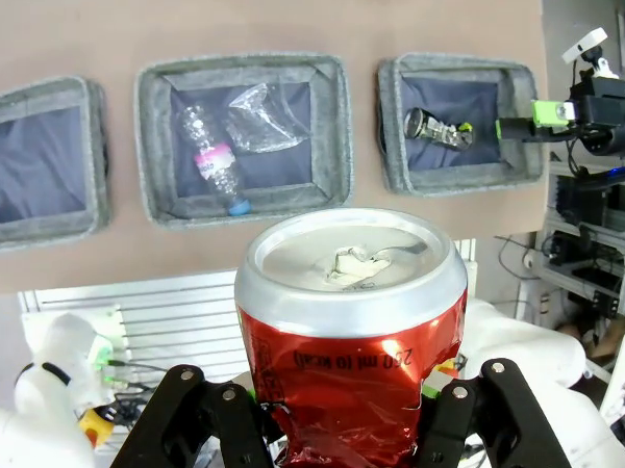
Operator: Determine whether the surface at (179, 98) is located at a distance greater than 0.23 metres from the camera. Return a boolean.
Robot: true
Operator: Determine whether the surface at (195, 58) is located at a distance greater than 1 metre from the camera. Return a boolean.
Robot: false
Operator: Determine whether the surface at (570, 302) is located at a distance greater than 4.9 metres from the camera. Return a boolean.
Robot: false
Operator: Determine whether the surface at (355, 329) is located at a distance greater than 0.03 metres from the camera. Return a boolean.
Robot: true
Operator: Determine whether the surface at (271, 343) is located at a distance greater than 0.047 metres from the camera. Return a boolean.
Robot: true
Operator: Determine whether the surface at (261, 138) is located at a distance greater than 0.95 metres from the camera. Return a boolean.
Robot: false
